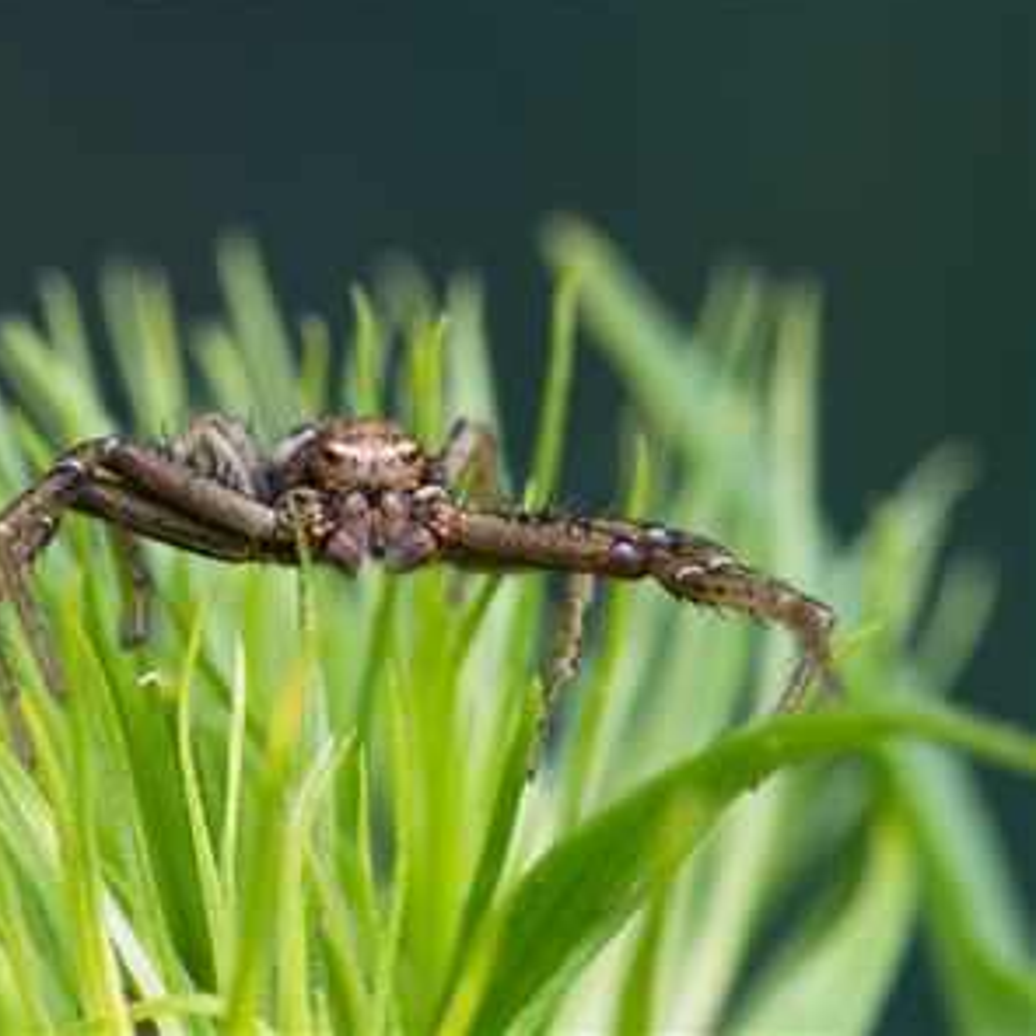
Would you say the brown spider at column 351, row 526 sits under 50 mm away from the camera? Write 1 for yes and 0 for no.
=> 0
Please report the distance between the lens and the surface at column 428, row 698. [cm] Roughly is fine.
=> 7 cm
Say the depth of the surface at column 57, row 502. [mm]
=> 72 mm
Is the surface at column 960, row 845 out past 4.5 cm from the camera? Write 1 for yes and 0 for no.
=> 1
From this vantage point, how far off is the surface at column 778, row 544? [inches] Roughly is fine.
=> 3 in
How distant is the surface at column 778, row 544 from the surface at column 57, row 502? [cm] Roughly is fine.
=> 2 cm
